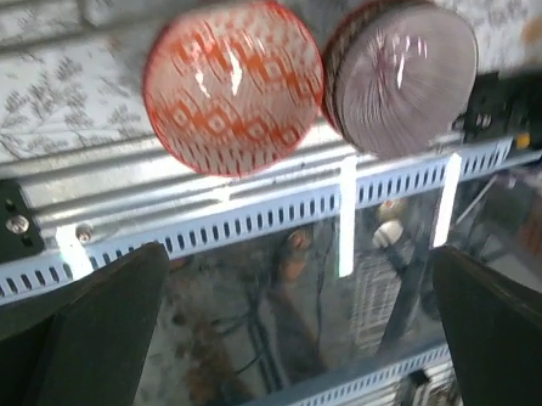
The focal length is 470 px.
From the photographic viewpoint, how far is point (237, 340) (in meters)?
0.552

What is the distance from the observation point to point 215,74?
1.111ft

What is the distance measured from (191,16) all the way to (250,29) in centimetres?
4.9

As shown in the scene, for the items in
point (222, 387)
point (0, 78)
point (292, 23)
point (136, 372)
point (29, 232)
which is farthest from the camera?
point (222, 387)

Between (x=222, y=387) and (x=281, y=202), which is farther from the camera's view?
(x=222, y=387)

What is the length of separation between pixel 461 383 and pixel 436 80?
267 millimetres

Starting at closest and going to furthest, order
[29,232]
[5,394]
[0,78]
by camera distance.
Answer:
[5,394], [0,78], [29,232]

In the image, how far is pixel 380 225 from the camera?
0.521 m

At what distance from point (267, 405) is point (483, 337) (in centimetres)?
60.1

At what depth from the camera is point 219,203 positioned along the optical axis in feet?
1.427

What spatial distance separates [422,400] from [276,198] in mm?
464

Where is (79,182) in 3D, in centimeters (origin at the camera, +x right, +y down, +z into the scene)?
(-15.0, -1.6, 38.3)

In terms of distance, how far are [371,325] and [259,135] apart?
375 millimetres

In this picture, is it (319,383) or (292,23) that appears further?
(319,383)

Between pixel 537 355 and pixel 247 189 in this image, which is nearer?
pixel 537 355

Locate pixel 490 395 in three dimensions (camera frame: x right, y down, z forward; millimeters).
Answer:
(48, 43, 102)

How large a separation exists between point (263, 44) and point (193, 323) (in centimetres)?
31.2

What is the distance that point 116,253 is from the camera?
16.97 inches

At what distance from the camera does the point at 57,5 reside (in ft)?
1.012

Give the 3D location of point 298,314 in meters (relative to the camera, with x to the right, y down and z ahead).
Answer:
(0.032, 0.131, 0.561)

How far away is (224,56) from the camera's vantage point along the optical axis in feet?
1.090

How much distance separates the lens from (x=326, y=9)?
1.188ft

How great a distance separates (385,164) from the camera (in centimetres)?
47.1
